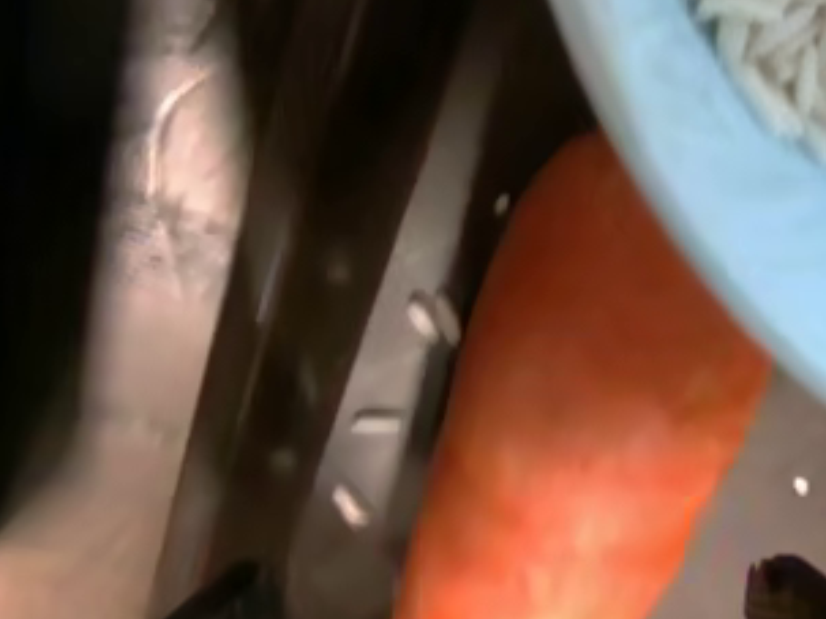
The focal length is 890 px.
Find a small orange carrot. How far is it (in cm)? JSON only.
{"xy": [565, 478], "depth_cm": 8.2}
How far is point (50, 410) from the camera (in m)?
0.112
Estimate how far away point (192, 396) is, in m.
0.112
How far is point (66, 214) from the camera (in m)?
0.099
